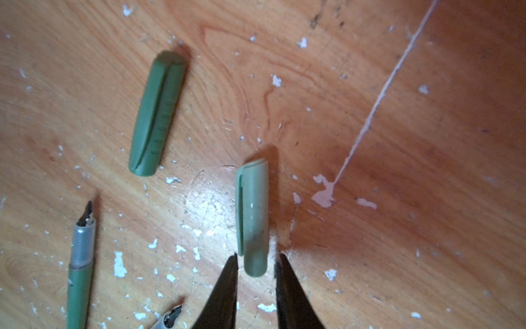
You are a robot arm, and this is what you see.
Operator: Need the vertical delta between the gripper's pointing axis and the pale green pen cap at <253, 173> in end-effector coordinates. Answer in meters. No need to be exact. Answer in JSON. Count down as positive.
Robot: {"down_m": -0.04}
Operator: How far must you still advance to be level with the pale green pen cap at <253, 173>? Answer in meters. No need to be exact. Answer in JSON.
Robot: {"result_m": 0.01}
